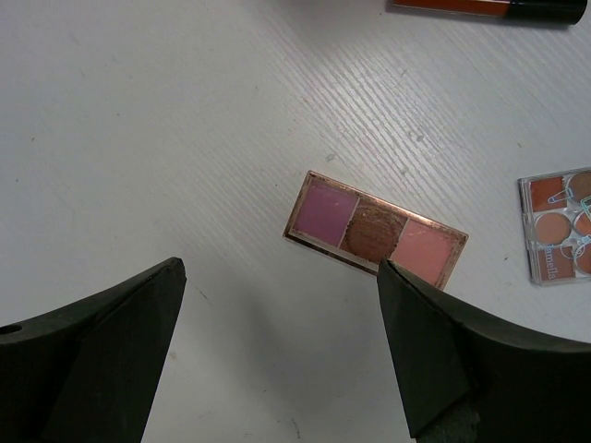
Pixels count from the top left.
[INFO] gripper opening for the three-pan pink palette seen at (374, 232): 0.045 m
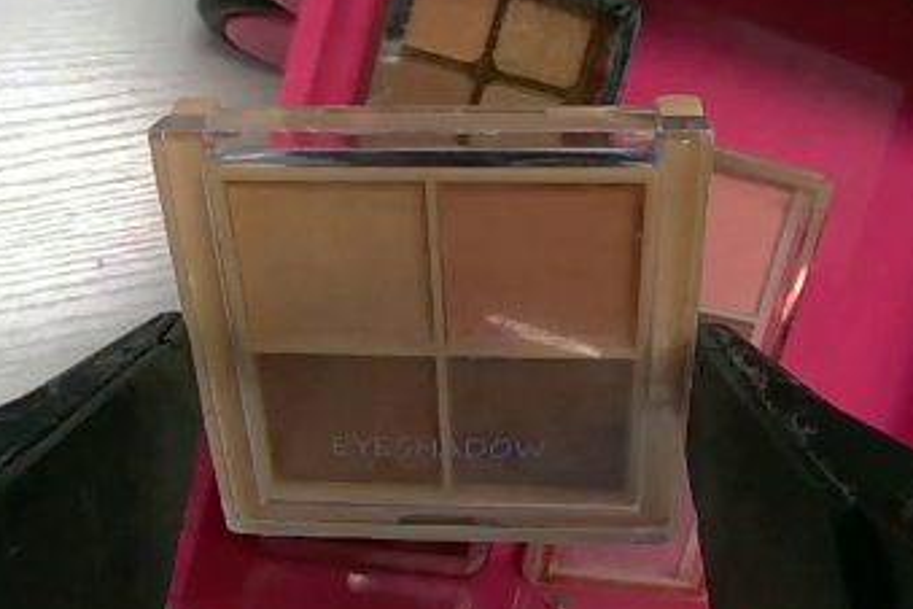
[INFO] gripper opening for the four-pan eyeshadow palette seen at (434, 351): 0.064 m
